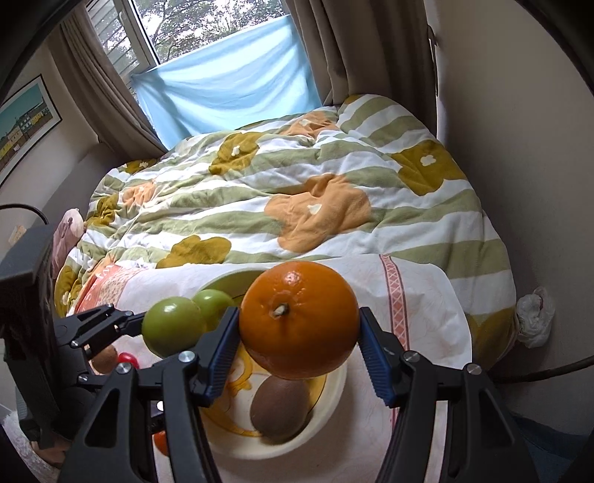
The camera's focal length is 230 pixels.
Let me check the distance from the spot at pixel (315, 131) to the spot at pixel (296, 341). Use centimeters. Say it as you would aloud.
=> ninety-one centimetres
What's the distance to the spot at pixel (256, 273) from the camera position in centimeters? Say it as you would aloud.
=> twenty-five centimetres
Can you tell how far the spot at pixel (413, 323) is from the camera in centimeters? Say it as you would aloud.
=> twenty centimetres
Find the real distance, not the image one, between the spot at pixel (413, 323) and the spot at pixel (336, 297). Use centimeters. Say it as you would aloud.
=> fifteen centimetres
How far away does the spot at pixel (258, 236) sit from the point where this was shot in centimeters? Say it as you would aloud.
=> fifty-eight centimetres
